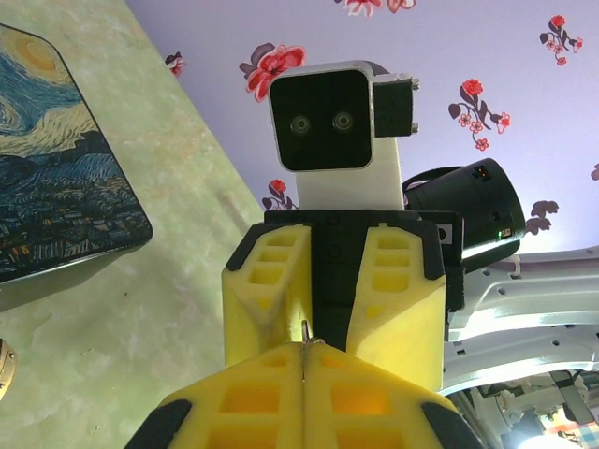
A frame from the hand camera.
Could you tell me how far apart the spot at <40, 412> and the starry-night tin at <56, 187> really are?
A) 15 cm
B) 7 cm
Answer: A) 15 cm
Could you tell me how far apart the spot at <402, 22> and the spot at <210, 78> really are?
A) 17 cm
B) 34 cm
Answer: B) 34 cm
Could you tell me how far apart the spot at <402, 337> and the spot at <379, 193> really are?
A) 8 cm
B) 6 cm
Answer: A) 8 cm
Could you tell me how far apart the spot at <397, 79> and the spot at <457, 334> really are?
A) 39 cm
B) 67 cm
C) 117 cm
D) 22 cm
Answer: D) 22 cm
Which is the far one, the spot at <457, 334> or the starry-night tin at <56, 187>?
A) the starry-night tin at <56, 187>
B) the spot at <457, 334>
Answer: B) the spot at <457, 334>
Can you tell if the spot at <210, 78> is more than 200 cm away from the camera?
A) No
B) Yes
Answer: A) No
From where this photo was taken, how far away is the spot at <397, 79>?
A) 14 cm
B) 89 cm
C) 48 cm
D) 26 cm
Answer: A) 14 cm
Quick one: depth of the spot at <379, 193>?
A) 9 cm
B) 17 cm
Answer: B) 17 cm
